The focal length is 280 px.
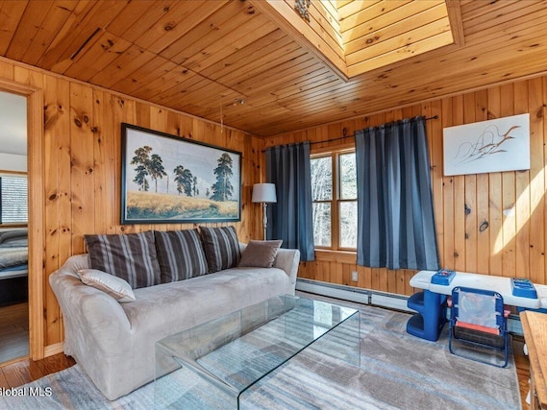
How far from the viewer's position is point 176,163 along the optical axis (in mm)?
3119

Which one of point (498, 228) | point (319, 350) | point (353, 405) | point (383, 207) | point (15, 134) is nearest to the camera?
point (353, 405)

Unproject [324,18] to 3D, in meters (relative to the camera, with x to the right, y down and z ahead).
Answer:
(0.39, -1.43, 2.16)

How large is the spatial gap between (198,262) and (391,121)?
2.68 meters

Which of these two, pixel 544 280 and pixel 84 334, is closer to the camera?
pixel 84 334

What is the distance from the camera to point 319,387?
178 centimetres

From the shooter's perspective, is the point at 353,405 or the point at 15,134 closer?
the point at 353,405

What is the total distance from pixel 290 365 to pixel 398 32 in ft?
8.64

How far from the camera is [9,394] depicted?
5.43ft

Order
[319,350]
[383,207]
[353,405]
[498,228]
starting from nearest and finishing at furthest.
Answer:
1. [353,405]
2. [319,350]
3. [498,228]
4. [383,207]

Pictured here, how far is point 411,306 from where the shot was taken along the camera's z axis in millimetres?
2603

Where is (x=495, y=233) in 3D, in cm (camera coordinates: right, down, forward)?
(209, 27, 274)

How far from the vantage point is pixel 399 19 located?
2159 millimetres

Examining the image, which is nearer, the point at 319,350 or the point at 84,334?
the point at 84,334

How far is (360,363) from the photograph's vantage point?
2.06 m

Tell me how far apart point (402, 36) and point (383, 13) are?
0.78 feet

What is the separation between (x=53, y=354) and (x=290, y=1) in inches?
123

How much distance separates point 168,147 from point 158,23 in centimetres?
150

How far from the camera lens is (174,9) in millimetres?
1583

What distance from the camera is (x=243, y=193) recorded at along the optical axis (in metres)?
4.05

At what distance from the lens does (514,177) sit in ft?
8.69

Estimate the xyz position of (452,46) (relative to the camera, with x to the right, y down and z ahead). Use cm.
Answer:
(127, -113, 205)

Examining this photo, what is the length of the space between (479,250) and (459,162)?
87cm
